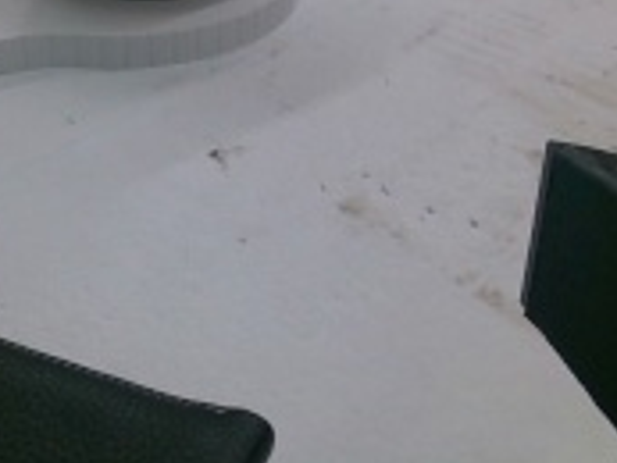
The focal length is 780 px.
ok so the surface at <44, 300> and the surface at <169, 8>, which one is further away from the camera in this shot The surface at <169, 8>.
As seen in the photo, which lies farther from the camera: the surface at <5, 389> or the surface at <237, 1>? The surface at <237, 1>.
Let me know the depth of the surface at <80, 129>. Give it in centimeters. 27.5 centimetres.
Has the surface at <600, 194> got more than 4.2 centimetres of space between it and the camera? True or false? True.
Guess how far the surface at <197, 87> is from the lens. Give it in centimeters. 30.2 centimetres.
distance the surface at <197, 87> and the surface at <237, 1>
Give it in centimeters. 5.5 centimetres.
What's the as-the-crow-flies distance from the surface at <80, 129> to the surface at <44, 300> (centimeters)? 8.4 centimetres.
